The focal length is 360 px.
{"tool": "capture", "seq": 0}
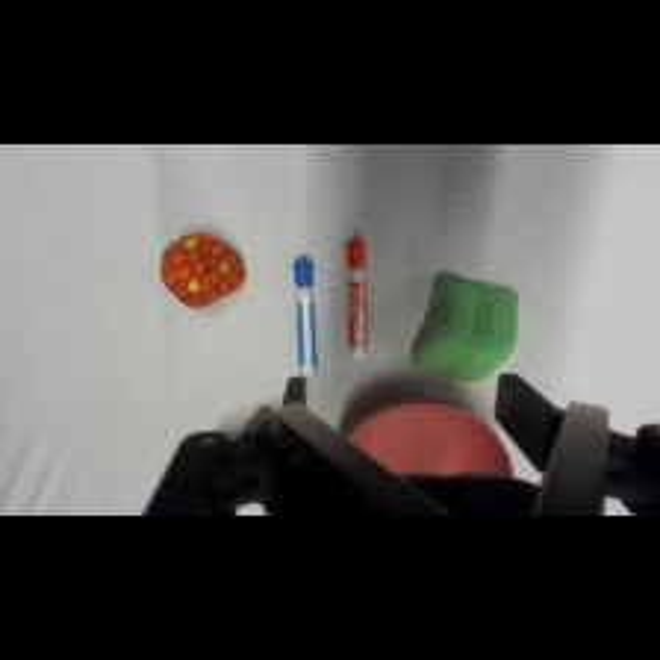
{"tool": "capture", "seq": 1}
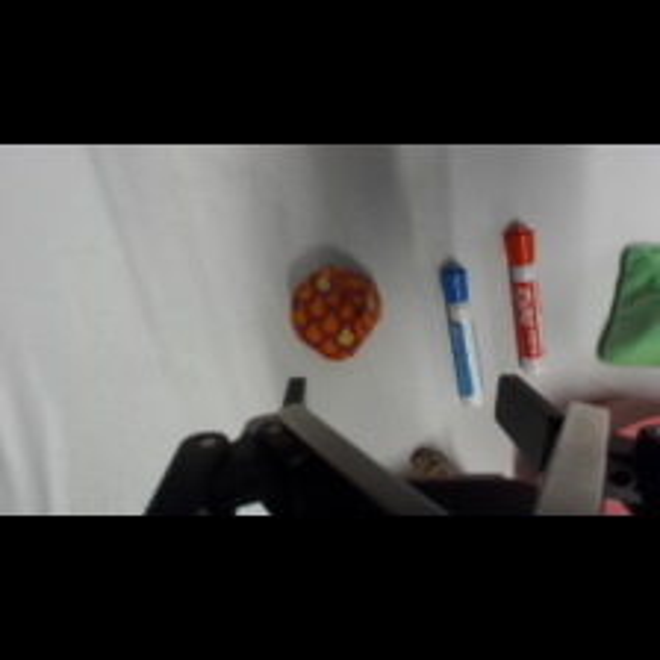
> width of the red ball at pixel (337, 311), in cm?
6.0 cm
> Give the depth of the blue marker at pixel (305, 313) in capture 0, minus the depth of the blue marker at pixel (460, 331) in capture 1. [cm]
7.4 cm
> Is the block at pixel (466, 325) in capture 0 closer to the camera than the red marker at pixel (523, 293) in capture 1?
No
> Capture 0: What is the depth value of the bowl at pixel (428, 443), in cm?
39.8 cm
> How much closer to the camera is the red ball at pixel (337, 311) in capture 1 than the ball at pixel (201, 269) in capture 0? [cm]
7.3 cm
